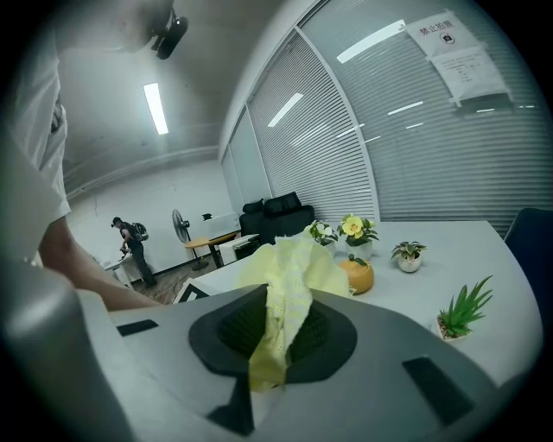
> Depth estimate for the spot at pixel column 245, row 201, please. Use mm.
It's roughly 2395 millimeters from the lens.
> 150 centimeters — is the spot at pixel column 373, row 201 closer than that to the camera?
yes
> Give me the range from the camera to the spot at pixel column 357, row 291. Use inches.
Close to 9.8 inches.
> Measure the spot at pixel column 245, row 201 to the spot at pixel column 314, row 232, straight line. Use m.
2.124 meters or so.
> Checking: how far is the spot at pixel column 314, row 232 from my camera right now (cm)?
Somewhere near 42.0 centimeters.
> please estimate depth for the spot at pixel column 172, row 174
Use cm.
Close to 270.7 centimeters.
